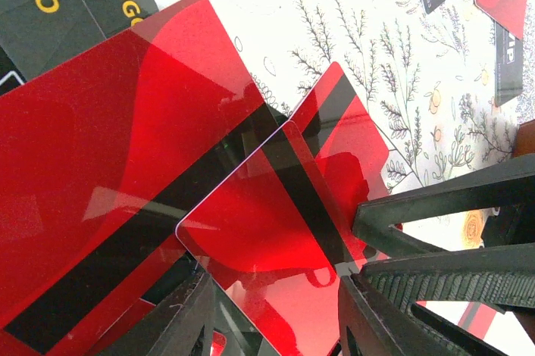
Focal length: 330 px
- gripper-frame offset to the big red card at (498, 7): 146mm right, 80mm up and 171mm forward
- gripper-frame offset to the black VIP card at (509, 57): 169mm right, 48mm up and 181mm forward
